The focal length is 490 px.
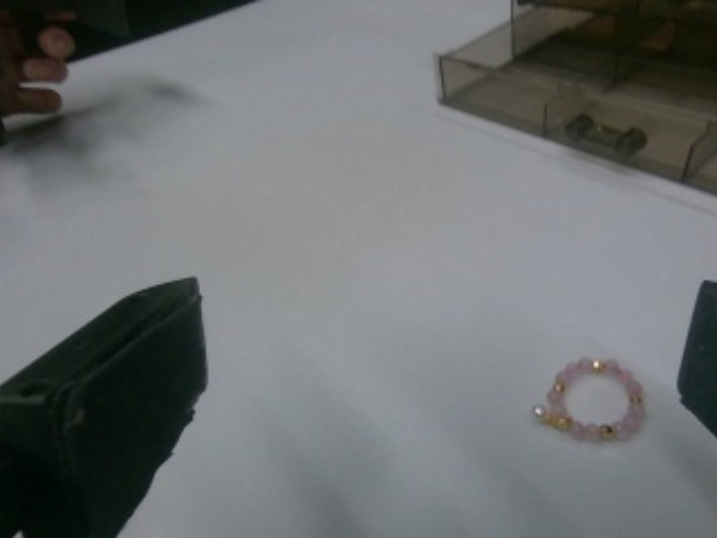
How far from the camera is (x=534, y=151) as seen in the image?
0.243m

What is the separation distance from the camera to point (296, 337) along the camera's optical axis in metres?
0.182

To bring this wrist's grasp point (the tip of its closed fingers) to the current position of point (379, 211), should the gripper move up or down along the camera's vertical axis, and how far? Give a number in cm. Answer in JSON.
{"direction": "up", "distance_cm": 3.3}

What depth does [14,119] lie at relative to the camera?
0.417 metres

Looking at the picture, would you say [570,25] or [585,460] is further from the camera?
[570,25]

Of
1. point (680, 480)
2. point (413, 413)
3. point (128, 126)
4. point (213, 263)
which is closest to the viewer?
point (680, 480)

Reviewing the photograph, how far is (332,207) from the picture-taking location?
24.0cm

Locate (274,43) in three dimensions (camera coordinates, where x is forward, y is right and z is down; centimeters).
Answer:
(45.5, -7.7, -20.8)

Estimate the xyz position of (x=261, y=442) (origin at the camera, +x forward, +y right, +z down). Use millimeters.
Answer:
(153, -30, 54)

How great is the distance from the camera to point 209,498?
0.143 meters

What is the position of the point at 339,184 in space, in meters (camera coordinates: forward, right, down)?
(0.253, -0.009, -0.043)

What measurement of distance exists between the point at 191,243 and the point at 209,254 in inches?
0.60

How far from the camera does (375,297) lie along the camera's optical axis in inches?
7.46

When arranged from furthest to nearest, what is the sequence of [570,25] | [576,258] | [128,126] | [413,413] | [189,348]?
[128,126]
[570,25]
[576,258]
[413,413]
[189,348]

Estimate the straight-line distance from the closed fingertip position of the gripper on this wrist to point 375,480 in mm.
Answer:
60

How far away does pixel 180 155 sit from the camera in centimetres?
31.4

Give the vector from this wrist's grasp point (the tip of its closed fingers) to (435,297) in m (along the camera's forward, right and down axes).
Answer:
(0.072, 0.013, 0.004)

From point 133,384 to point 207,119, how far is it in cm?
31.3

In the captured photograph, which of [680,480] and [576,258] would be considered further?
[576,258]

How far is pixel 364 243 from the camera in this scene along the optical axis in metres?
0.215

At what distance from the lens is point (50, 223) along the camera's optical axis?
279mm

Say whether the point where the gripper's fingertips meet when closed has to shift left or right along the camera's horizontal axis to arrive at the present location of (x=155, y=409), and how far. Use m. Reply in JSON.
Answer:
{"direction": "left", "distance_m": 0.047}

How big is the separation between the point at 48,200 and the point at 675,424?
33.2cm

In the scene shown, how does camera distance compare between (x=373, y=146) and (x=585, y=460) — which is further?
(x=373, y=146)

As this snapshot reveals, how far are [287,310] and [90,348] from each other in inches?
4.97

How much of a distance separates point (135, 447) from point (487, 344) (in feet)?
0.389

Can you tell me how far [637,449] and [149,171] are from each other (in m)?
0.291
